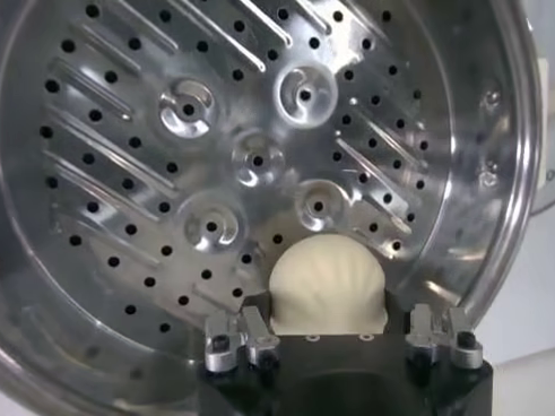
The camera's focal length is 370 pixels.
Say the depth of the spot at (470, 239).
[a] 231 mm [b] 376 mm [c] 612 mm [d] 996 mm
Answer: a
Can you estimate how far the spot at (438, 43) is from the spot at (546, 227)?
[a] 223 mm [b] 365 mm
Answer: b
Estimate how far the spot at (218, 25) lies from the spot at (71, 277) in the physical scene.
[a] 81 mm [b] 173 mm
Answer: b
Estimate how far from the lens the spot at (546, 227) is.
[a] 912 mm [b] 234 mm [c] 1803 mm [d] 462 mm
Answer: d
